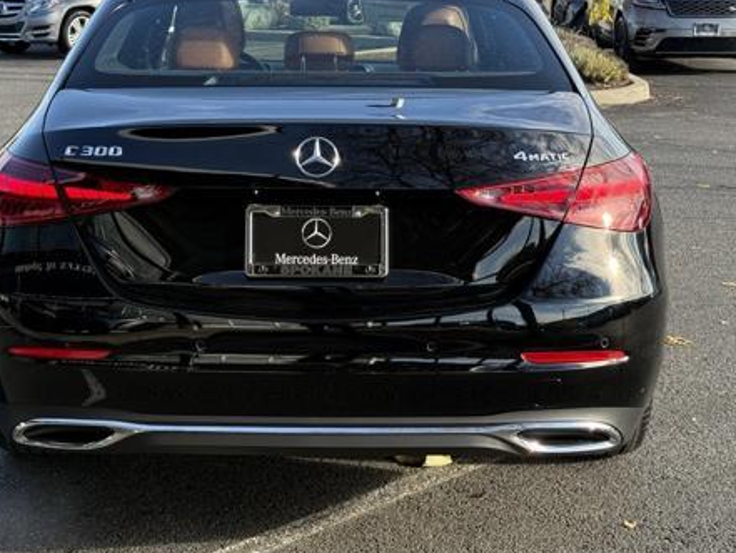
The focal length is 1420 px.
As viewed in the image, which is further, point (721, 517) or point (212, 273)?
point (721, 517)

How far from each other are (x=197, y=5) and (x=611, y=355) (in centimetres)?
196

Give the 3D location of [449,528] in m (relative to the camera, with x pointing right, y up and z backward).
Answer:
(0.25, -0.77, -4.34)

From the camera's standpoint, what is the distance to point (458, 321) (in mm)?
3732

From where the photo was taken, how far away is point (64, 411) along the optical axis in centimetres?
383

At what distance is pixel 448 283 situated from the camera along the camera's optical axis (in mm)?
3765

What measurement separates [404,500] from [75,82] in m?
1.68

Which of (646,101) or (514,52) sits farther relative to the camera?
(646,101)

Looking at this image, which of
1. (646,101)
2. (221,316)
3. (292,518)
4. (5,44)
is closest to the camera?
(221,316)

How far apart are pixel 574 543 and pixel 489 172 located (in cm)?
121

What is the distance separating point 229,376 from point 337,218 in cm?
51

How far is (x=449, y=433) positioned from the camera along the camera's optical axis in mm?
3811

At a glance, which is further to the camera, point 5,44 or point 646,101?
point 5,44

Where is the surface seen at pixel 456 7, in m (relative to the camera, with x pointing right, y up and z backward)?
(0.31, 0.93, -4.89)

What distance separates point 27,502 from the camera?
176 inches

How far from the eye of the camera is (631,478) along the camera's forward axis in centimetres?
476

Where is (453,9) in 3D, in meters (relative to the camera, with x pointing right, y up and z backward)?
(0.29, 0.92, -4.88)

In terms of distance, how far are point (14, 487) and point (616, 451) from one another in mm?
1939

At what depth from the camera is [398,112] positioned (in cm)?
387

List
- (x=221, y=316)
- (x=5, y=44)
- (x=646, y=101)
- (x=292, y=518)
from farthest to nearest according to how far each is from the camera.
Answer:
(x=5, y=44) > (x=646, y=101) > (x=292, y=518) > (x=221, y=316)

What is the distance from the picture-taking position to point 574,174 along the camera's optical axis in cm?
384

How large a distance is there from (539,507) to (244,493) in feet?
3.11

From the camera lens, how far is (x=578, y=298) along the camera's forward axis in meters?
3.81
